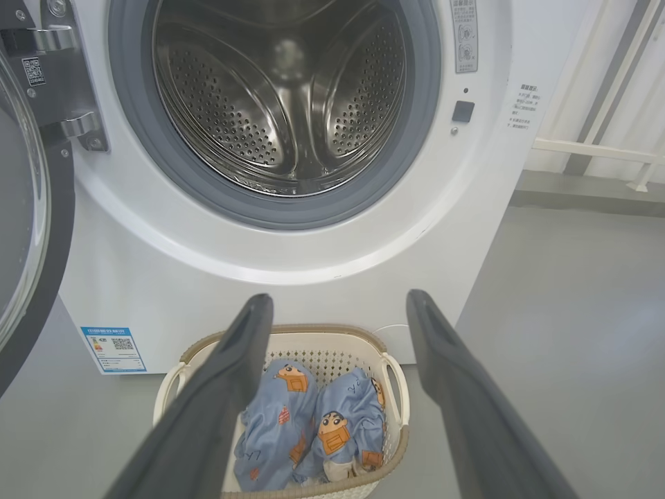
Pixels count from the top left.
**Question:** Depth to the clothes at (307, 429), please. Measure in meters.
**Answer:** 0.445 meters

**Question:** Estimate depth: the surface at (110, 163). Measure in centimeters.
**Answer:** 35.6 centimeters

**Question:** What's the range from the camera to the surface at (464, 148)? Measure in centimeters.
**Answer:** 38.4 centimeters

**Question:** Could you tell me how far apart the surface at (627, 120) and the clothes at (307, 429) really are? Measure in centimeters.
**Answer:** 149.6 centimeters

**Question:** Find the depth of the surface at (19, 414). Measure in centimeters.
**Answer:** 49.5 centimeters

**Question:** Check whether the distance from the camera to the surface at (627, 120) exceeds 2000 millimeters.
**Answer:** no

